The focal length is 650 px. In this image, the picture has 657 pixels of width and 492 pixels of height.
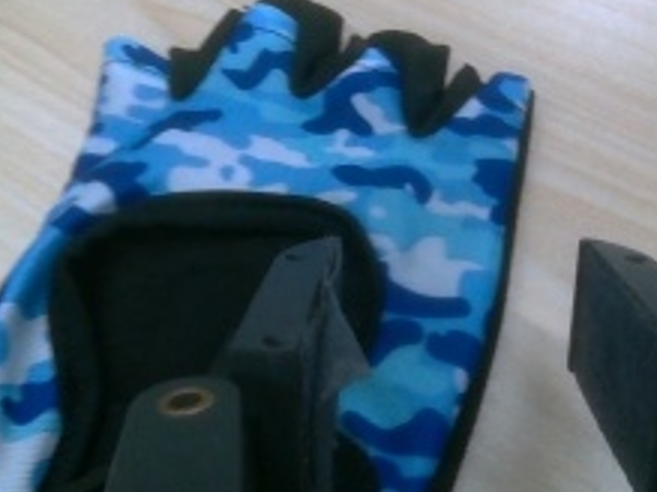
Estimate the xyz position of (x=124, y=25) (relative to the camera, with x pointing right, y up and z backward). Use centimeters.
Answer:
(-4.7, 5.2, -15.8)

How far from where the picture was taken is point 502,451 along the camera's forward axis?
113 mm

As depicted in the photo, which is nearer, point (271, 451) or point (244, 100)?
point (271, 451)

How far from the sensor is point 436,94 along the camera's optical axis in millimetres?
135

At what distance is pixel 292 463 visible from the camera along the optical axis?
0.070 m

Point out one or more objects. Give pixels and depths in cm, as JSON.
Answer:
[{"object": "camouflage glove", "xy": [259, 184], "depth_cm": 11.2}]

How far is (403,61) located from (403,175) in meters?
0.029

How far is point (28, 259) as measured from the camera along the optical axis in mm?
118

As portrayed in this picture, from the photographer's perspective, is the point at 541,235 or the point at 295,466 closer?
the point at 295,466

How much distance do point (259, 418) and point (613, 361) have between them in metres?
0.046

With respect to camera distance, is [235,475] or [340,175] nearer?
[235,475]

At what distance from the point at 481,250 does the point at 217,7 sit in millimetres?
89

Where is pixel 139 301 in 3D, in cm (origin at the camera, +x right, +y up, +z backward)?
(-2.8, -0.8, -10.2)

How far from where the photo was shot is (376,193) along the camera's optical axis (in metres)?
0.121

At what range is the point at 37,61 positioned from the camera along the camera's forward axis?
156 millimetres

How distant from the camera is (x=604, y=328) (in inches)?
3.31

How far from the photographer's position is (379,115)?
130 mm
